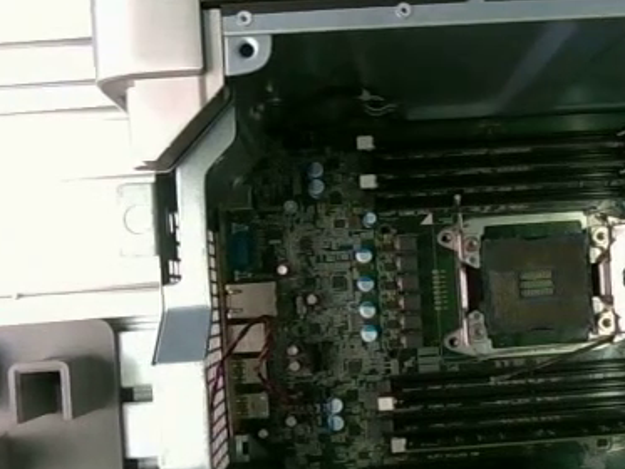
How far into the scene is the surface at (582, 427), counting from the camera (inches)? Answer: Roughly 13.2in from the viewpoint.
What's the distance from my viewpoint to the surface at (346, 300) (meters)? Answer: Its depth is about 0.353m.
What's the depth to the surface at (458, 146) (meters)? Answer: I'd say 0.358m.
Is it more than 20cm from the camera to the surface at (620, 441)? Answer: Yep.
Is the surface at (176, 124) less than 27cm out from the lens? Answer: Yep.
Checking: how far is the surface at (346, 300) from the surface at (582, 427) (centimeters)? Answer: Looks like 14.3cm.
